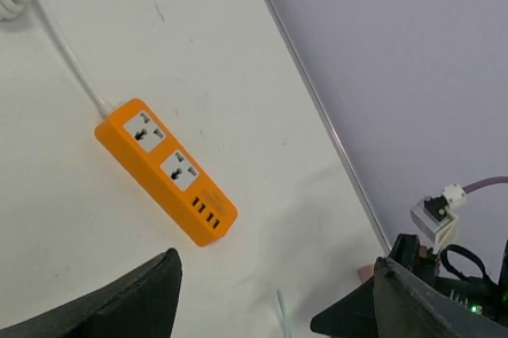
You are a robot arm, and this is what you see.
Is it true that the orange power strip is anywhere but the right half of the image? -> Yes.
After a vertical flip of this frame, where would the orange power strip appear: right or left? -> Left.
